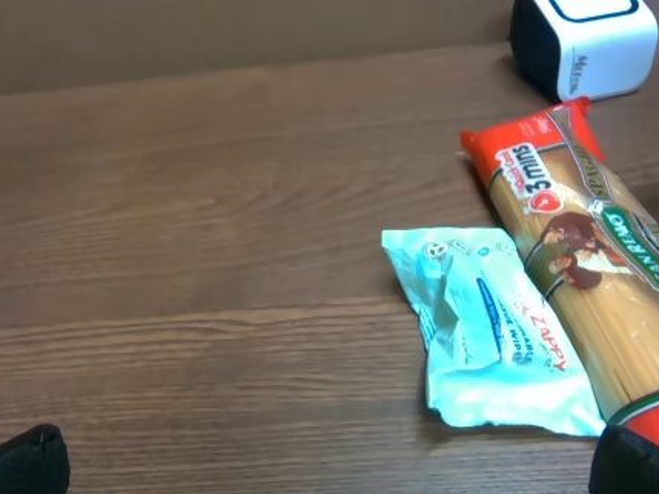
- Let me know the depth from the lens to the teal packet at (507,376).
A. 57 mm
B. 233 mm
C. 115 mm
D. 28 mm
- B
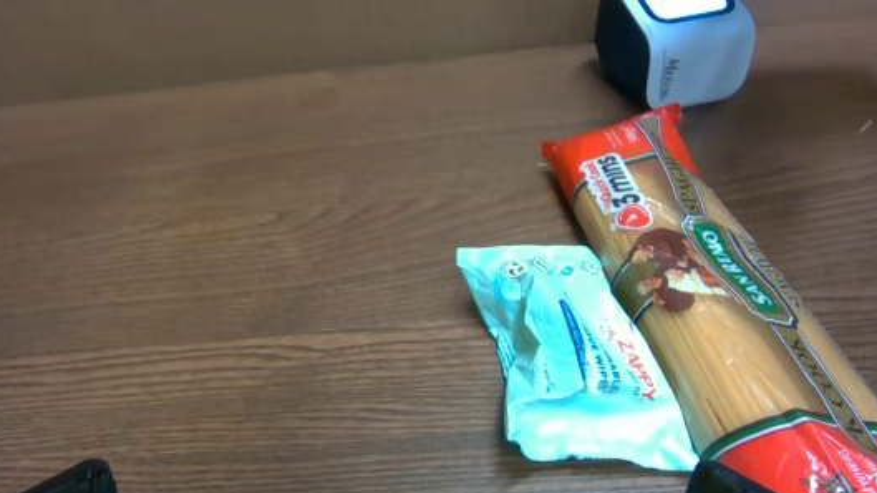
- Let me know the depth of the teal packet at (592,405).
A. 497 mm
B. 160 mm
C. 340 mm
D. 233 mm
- D
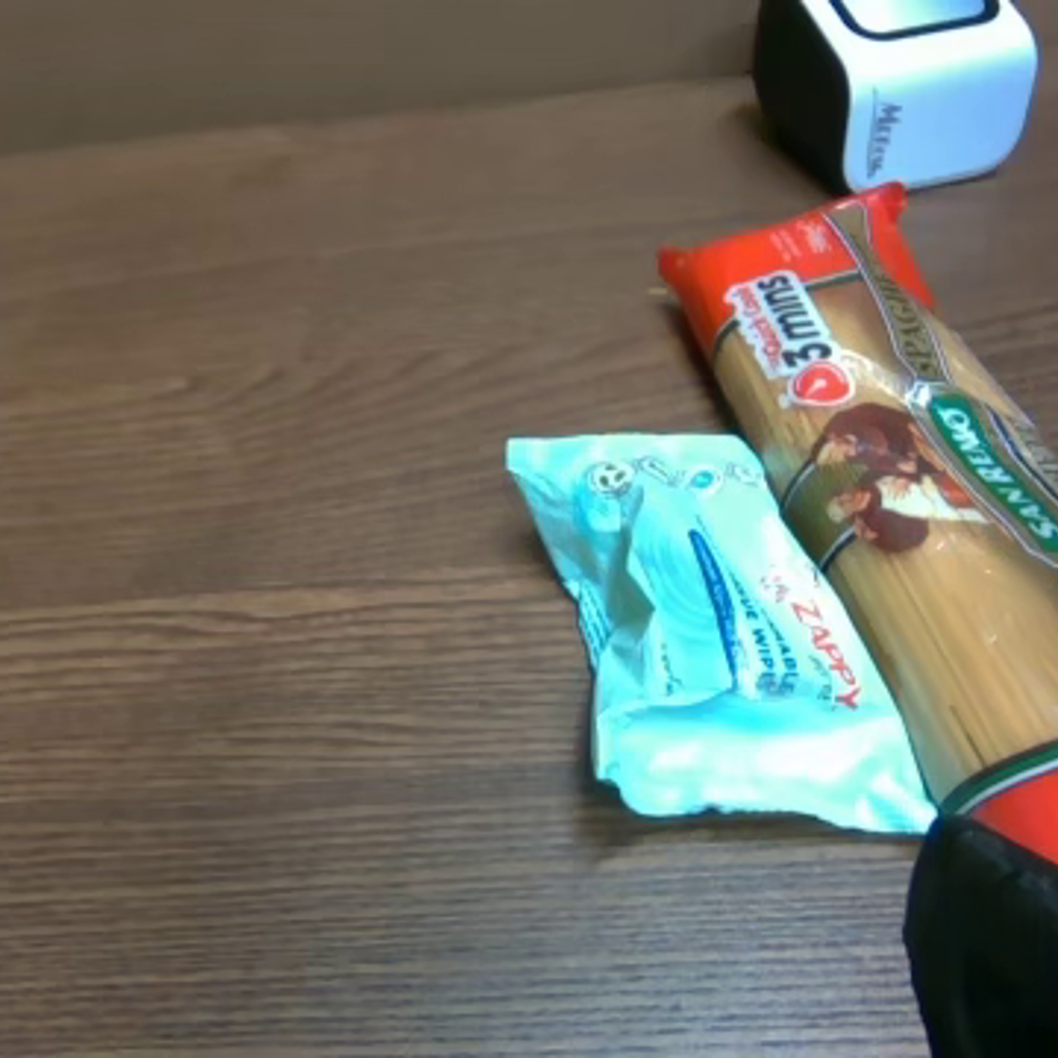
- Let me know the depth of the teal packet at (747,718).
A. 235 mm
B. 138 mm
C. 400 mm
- A
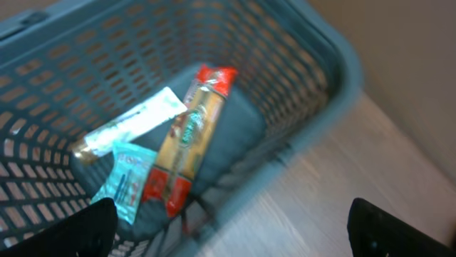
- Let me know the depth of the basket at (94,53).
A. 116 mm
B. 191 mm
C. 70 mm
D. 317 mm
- D
